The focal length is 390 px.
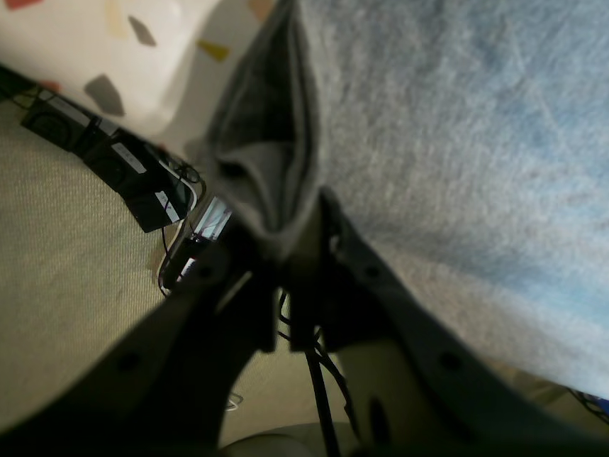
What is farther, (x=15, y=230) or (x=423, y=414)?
(x=15, y=230)

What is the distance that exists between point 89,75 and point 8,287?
104.1 cm

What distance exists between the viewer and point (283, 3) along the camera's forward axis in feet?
0.381

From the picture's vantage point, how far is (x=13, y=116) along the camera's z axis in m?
0.757

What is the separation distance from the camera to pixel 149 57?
10.6 centimetres

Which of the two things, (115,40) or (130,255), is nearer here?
(115,40)

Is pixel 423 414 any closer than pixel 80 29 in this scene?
Yes

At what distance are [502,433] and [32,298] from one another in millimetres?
1121

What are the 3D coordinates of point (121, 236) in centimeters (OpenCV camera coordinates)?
(-45.3, 2.0, 93.6)

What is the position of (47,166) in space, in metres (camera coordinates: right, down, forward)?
(-0.556, -0.135, 0.815)

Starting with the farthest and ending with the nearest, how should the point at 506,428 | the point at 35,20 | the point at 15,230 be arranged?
the point at 15,230 → the point at 35,20 → the point at 506,428

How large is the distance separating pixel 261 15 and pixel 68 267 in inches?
39.15

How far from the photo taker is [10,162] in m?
0.787

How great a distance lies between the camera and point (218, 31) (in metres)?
0.115

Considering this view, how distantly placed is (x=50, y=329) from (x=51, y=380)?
15.3cm

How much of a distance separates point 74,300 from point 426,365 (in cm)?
109.2

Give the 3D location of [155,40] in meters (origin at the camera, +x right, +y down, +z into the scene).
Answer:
(-0.042, -0.052, 0.107)

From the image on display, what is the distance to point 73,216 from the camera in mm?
877

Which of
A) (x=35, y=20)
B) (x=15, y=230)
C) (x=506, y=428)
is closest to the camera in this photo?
(x=506, y=428)

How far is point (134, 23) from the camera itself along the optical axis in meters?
0.103

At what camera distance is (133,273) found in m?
0.984

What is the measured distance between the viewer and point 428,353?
2.57 inches
